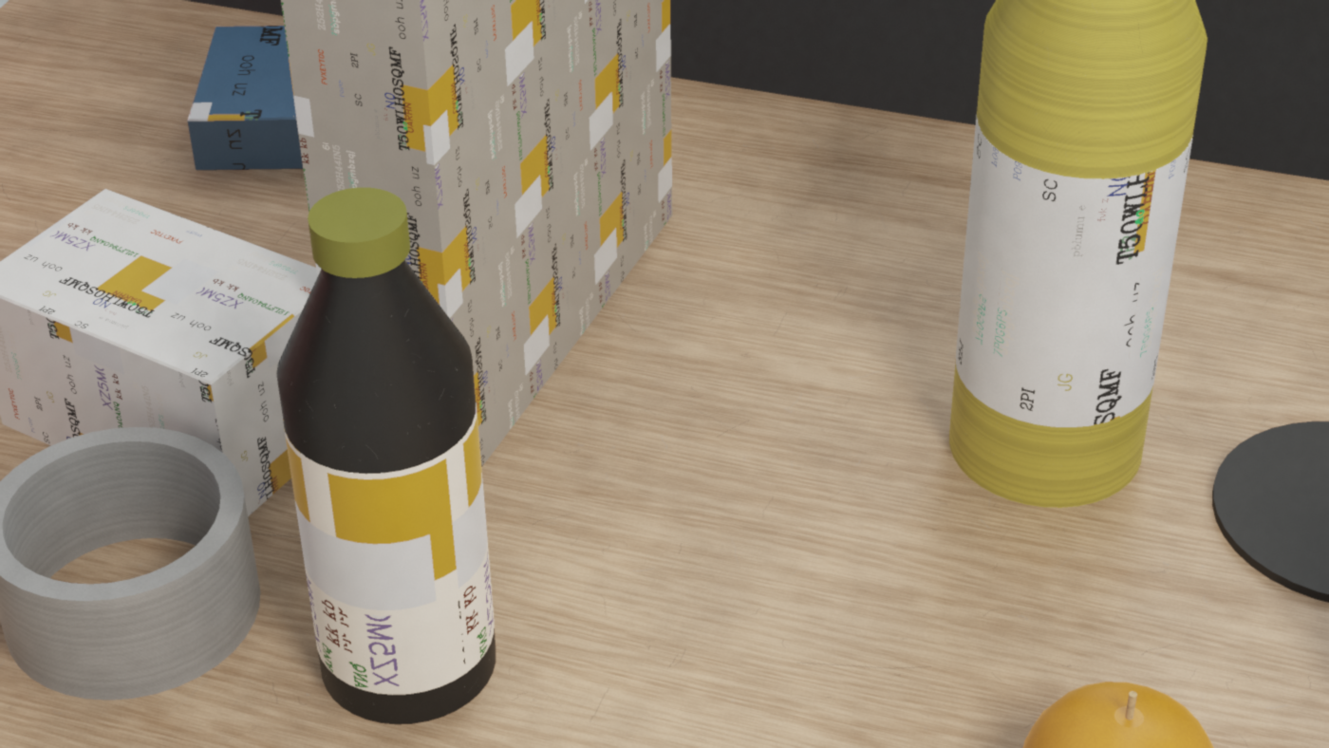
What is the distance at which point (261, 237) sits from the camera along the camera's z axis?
1.012 meters

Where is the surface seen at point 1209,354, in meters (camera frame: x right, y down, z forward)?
(0.227, -0.008, 0.937)

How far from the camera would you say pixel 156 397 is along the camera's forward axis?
2.749 feet

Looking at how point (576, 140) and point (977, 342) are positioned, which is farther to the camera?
point (576, 140)

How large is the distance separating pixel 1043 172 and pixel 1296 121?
0.466 metres

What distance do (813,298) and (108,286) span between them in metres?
0.298

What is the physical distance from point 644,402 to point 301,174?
0.237 m

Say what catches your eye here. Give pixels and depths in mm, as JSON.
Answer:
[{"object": "box", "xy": [150, 334], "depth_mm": 838}]

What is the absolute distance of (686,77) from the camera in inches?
50.87

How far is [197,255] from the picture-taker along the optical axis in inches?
34.55

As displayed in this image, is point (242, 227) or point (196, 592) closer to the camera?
point (196, 592)

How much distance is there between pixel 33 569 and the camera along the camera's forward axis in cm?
82.5

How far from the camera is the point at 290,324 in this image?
84.6 cm

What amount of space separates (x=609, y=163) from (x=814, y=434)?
14.3 centimetres

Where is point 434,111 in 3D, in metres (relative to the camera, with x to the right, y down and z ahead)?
(-0.079, -0.090, 0.770)

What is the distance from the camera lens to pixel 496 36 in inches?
31.54

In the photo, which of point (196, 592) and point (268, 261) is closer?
point (196, 592)

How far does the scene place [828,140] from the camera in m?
1.071
